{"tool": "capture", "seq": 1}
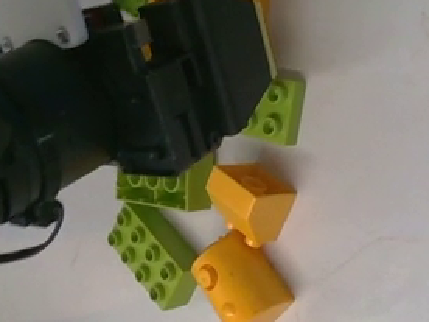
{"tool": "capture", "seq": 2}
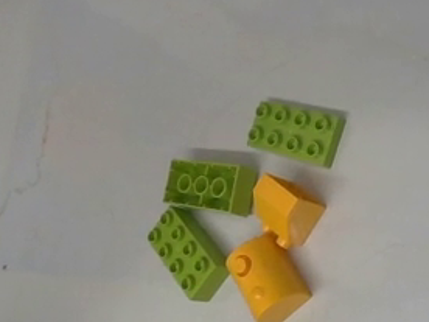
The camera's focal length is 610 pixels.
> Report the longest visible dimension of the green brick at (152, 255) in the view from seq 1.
6.8 centimetres
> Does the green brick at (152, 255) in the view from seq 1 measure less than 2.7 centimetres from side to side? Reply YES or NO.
NO
